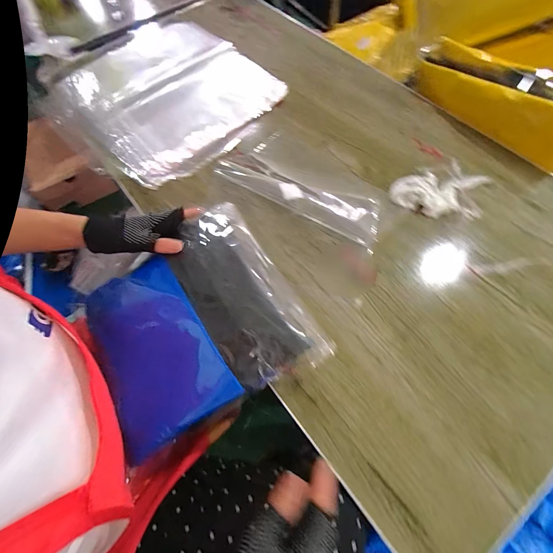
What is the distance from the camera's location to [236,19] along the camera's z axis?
0.830 metres

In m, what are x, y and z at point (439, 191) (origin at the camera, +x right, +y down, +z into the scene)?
(0.275, -0.143, 0.508)

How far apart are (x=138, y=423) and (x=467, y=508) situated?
1.267 feet

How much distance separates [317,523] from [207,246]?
0.320 metres

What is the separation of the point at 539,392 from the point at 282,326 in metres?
0.341

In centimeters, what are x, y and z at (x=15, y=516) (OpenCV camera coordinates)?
(-15.8, 14.5, 18.2)

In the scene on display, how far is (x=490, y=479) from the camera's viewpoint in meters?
0.346

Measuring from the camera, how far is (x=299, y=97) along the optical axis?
665 millimetres

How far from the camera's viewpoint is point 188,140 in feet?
2.025

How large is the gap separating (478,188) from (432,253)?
0.537 feet

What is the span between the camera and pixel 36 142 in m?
1.011

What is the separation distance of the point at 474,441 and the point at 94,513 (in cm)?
40.0

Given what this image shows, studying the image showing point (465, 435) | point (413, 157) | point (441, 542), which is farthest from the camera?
point (413, 157)

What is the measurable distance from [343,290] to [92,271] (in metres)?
0.945

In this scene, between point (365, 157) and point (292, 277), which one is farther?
point (365, 157)

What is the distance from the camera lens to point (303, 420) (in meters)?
0.383

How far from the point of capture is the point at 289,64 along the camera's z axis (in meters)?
0.744

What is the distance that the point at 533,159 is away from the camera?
1.770ft

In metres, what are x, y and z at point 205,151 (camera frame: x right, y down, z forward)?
(-0.138, -0.246, 0.592)

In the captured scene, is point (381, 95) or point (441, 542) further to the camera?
point (381, 95)

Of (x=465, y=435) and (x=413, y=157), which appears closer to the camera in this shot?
(x=465, y=435)

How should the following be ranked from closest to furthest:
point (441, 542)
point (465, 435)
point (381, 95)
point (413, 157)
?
point (441, 542)
point (465, 435)
point (413, 157)
point (381, 95)

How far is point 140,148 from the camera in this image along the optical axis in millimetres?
602
